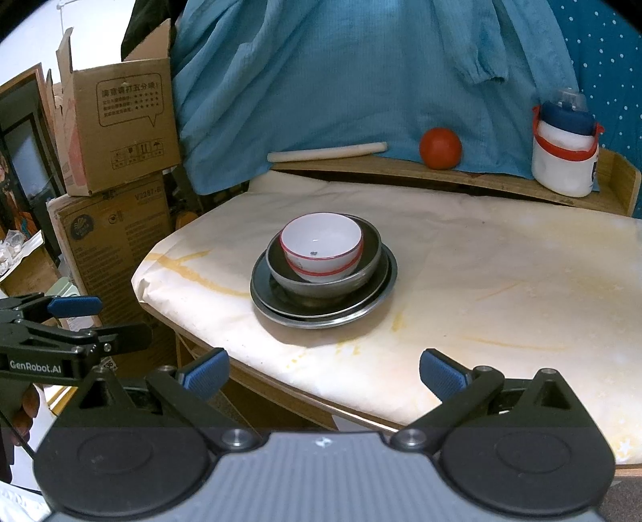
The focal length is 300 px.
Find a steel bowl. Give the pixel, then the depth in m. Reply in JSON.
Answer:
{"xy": [371, 257], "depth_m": 0.294}

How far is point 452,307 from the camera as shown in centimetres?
28.7

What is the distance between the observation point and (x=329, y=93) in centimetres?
47.2

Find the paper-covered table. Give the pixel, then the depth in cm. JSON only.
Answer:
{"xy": [502, 281], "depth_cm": 30.1}

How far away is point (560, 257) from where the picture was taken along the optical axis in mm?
310

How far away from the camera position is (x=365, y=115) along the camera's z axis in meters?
0.486

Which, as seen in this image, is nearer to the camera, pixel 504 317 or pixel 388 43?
pixel 504 317

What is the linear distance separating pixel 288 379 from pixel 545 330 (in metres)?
0.261

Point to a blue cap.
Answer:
(567, 119)

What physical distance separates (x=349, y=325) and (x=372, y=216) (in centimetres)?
22.5

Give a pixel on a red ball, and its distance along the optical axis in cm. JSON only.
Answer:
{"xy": [440, 147], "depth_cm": 39.4}

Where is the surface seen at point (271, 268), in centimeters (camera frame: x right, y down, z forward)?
(-5.4, -1.1, 29.8)

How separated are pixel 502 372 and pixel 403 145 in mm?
424

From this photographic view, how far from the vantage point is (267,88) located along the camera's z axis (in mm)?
452

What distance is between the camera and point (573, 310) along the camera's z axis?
242mm

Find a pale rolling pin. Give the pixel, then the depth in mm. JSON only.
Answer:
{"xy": [327, 151], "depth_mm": 513}

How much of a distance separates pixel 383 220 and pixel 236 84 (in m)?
0.307

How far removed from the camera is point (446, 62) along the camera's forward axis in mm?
322

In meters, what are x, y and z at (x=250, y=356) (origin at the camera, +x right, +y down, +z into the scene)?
(-0.073, 0.076, 0.278)

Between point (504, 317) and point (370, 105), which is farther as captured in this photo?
point (370, 105)

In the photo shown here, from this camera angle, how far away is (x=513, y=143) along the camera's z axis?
15.00 inches

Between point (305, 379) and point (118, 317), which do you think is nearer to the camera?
point (305, 379)
